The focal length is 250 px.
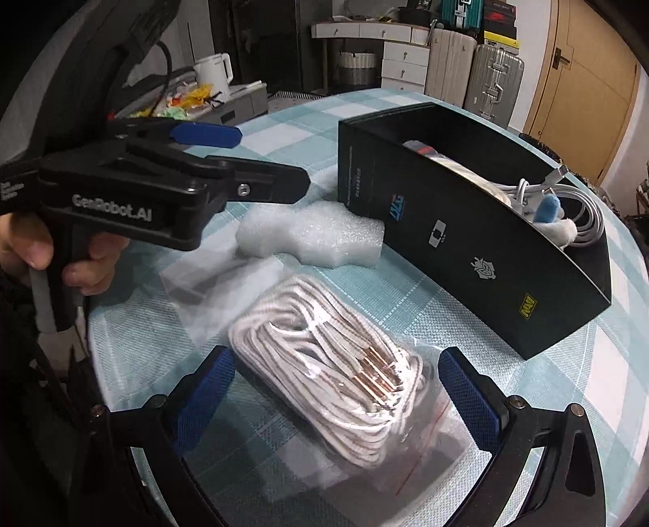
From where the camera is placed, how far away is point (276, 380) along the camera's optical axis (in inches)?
3.92

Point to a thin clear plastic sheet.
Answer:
[210, 279]

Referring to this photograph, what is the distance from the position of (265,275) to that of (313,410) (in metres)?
0.091

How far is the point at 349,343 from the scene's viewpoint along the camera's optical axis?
112mm

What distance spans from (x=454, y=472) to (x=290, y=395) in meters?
0.094

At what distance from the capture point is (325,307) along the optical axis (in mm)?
119

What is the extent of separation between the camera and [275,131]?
0.919ft

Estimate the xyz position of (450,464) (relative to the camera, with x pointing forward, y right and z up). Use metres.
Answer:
(0.091, 0.058, -0.094)

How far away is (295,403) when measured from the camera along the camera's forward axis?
9.5 centimetres

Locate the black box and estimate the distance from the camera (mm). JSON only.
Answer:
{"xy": [466, 238], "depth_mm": 113}

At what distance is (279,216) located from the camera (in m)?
0.151

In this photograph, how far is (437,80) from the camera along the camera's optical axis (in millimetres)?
1215

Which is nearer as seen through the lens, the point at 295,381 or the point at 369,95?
the point at 295,381

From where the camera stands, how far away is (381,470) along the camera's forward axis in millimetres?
91

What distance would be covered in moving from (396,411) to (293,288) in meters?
0.077

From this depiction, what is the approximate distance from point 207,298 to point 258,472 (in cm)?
10.7

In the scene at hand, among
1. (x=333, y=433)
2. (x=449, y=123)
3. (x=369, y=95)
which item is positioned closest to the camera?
(x=333, y=433)

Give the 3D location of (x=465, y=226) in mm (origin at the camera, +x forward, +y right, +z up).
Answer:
(110, 64, 27)

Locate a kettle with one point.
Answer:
(212, 75)

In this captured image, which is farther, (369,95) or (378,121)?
(369,95)
